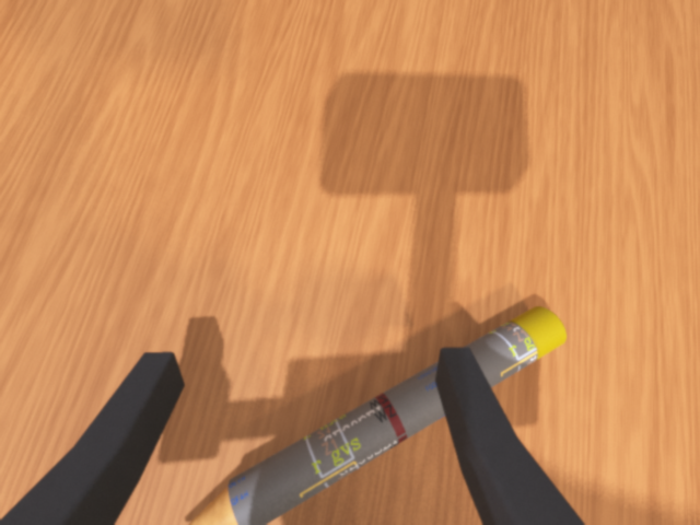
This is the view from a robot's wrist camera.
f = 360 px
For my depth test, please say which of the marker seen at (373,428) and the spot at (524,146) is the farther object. spot at (524,146)
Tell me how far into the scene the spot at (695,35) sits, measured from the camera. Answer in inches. 7.2
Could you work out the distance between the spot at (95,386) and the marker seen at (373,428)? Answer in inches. 3.4
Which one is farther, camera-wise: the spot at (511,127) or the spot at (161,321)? spot at (511,127)
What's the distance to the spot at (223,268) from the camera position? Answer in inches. 4.9
